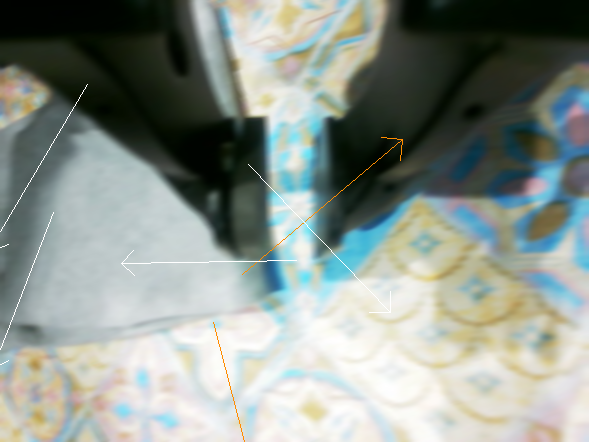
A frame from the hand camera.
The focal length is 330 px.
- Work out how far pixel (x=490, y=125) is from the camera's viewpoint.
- 5.8 inches
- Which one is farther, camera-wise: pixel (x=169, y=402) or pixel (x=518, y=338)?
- Pixel (x=169, y=402)
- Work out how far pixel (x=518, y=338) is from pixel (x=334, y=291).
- 3.1 inches
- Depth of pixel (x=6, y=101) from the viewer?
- 10.9 inches
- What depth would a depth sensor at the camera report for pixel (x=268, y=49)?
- 7.4 inches
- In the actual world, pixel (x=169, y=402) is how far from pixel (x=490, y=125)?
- 9.5 inches
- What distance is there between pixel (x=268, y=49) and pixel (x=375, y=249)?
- 5.0 inches
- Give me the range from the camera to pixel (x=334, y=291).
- 6.9 inches
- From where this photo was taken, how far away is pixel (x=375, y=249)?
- 6.6 inches
